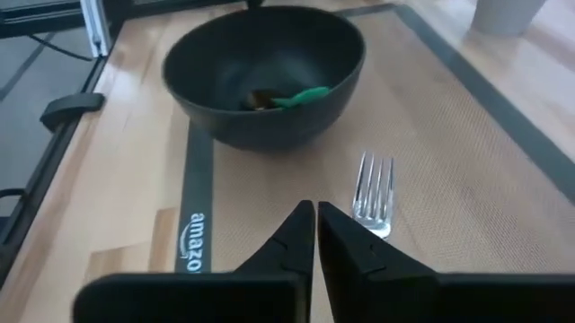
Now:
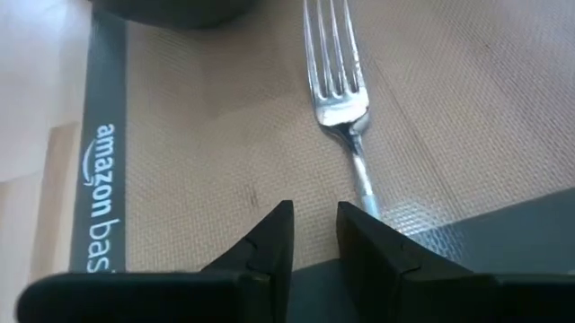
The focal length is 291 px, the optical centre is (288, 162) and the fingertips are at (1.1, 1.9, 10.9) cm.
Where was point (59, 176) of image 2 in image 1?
[162, 248]
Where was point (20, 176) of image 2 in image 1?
[133, 244]
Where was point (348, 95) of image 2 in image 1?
[377, 219]
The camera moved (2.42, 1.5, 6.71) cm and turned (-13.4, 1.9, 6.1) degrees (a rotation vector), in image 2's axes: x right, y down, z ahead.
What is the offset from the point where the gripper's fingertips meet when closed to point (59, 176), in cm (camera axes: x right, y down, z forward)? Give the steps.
In image 1: (162, 248)
Lens distortion: small
Corrected for the turn = (162, 248) rotated by (13.4, -1.9, -6.1) degrees = (162, 191)
Disparity in x = 162 - 59 = 103 px
Pixels from centre = 162 - 288 = -126 px
Depth = (focal length × move right - pixels from centre × move ahead) / disparity = (291 × 2.42 - (-126) × 6.71) / 103 = (704.22 - (-845.46)) / 103 = 1549.68 / 103 = 15.0 cm
Right of the camera ≈ -12.0 cm
Down from the camera ≈ 0.7 cm
Offset = (right, down, depth) - fingertips = (-12.0, 0.7, 15.0) - (1.1, 1.9, 10.9) = (-13.1, -1.2, 4.1) cm
Between the fingers? no
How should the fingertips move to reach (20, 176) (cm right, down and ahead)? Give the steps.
In image 1: (133, 244)
Lens distortion: small
Corrected for the turn = (133, 244) rotated by (13.4, -1.9, -6.1) degrees = (133, 191)
Disparity in x = 133 - 20 = 113 px
Pixels from centre = 133 - 288 = -155 px
Depth = (focal length × move right - pixels from centre × move ahead) / disparity = (291 × 2.42 - (-155) × 6.71) / 113 = (704.22 - (-1040.05)) / 113 = 1744.27 / 113 = 15.4 cm
Right of the camera ≈ -14.4 cm
Down from the camera ≈ 0.7 cm
Offset = (right, down, depth) - fingertips = (-14.4, 0.7, 15.4) - (1.1, 1.9, 10.9) = (-15.5, -1.2, 4.5) cm
Between the fingers? no
